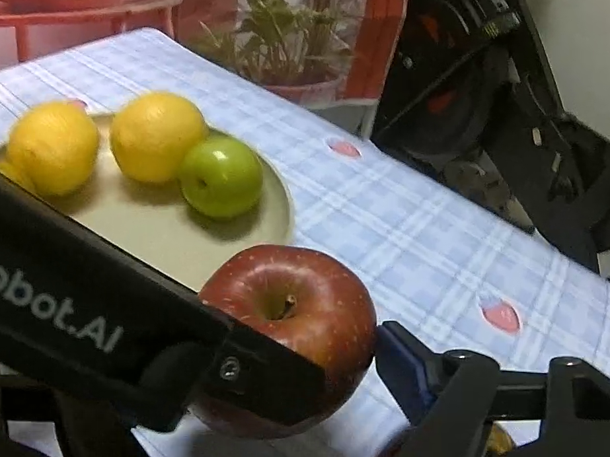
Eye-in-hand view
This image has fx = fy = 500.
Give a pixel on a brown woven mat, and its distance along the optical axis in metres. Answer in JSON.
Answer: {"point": null, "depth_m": null}
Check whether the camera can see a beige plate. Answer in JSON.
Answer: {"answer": true}
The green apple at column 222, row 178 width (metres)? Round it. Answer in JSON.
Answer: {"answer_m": 0.05}
